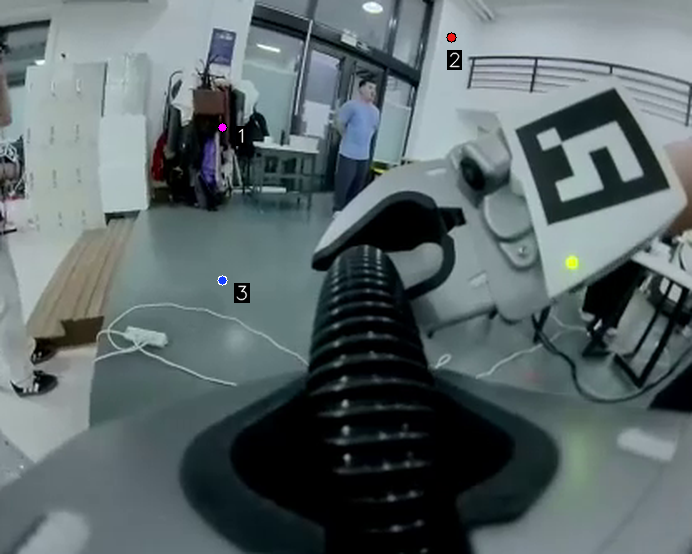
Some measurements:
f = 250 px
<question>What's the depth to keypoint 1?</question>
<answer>approximately 2.48 m</answer>
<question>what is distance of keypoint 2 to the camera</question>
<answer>approximately 3.61 m</answer>
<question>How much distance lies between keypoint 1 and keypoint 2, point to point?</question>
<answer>approximately 5.13 m</answer>
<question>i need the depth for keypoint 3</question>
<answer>approximately 1.53 m</answer>
